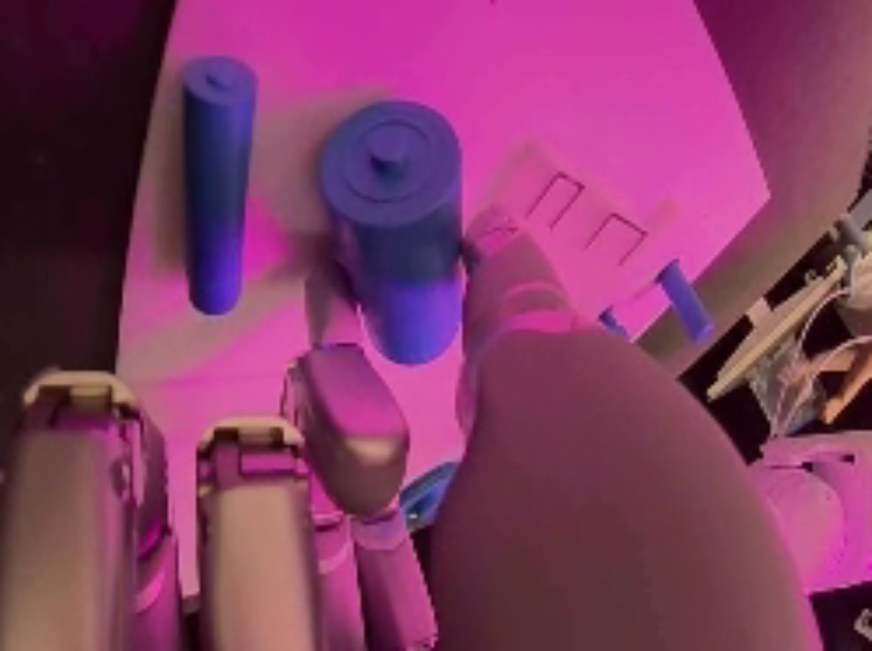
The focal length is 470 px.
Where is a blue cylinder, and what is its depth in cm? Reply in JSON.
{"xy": [218, 96], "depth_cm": 7.7}
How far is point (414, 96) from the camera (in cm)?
10.9
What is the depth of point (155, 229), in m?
0.098
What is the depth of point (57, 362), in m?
0.108
